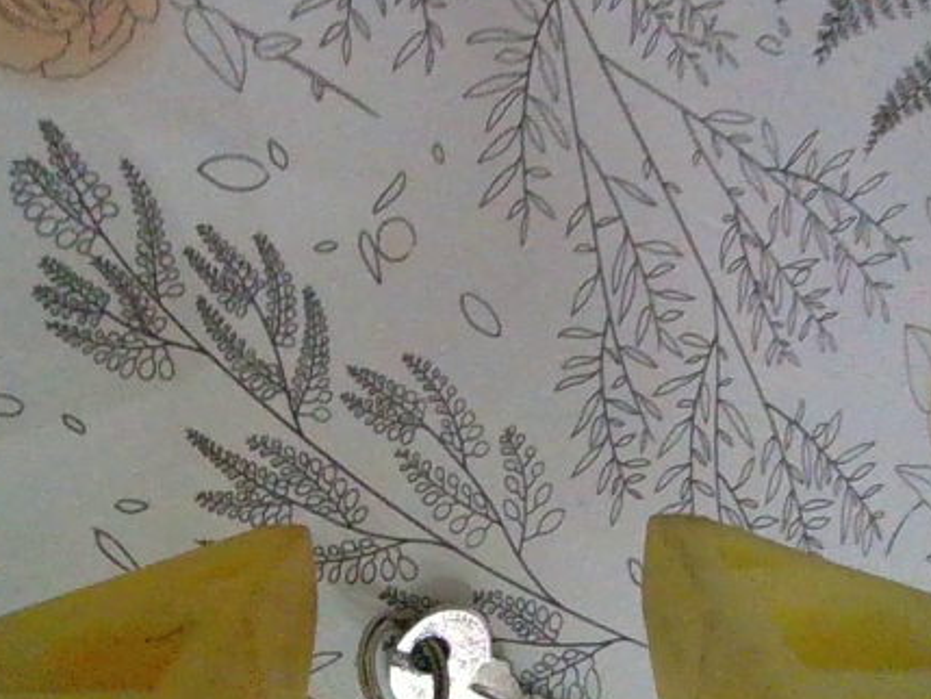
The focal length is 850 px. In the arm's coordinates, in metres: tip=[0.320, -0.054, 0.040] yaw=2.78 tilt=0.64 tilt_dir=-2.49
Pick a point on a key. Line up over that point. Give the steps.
Key: pixel (485, 680)
Going straight down, the gripper lands at: (412, 513)
Gap right in the image ~ 0.011 m
Gap up in the image ~ -0.024 m
Image right, in the arm's axes = (cos(yaw), sin(yaw)) = (cos(2.78), sin(2.78)) = (-0.935, 0.354)
Image up, in the arm's axes = (-sin(yaw), cos(yaw)) = (-0.354, -0.935)
Move = gap right * image right + gap up * image up = 0.011 * (-0.935, 0.354) + (-0.024) * (-0.354, -0.935) = (-0.002, 0.026) m
Target = tip + move = (0.320, -0.054) + (-0.002, 0.026) = (0.318, -0.028) m
Length of the move = sqrt((-0.002)**2 + 0.026**2) = 0.026 m
Lined up before moving (within 0.02 m)? 0.026 >= 0.02, so no
